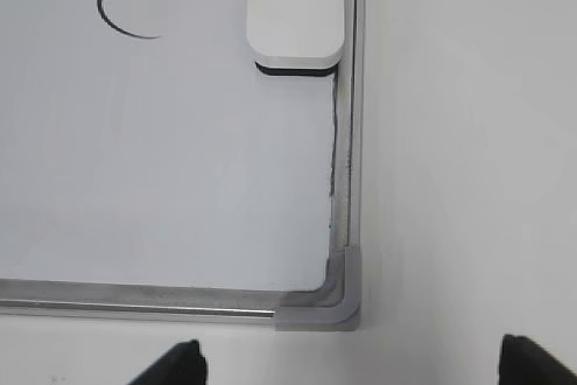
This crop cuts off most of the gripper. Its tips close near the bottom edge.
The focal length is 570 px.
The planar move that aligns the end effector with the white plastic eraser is 0.029 m left and 0.051 m up.
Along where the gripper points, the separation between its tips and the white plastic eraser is 0.293 m.
